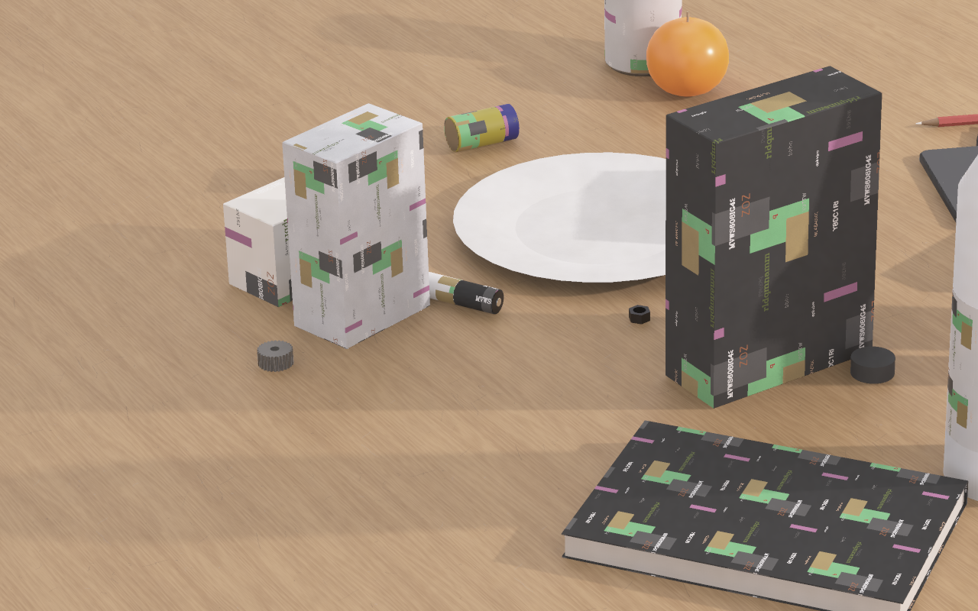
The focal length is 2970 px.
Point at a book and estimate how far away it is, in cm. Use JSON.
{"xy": [767, 521], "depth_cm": 210.5}
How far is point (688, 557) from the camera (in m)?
2.067
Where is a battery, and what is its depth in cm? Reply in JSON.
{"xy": [481, 127], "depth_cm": 269.9}
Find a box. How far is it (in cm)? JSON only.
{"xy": [357, 224], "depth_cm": 234.9}
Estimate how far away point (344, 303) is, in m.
2.366
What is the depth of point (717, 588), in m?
2.066
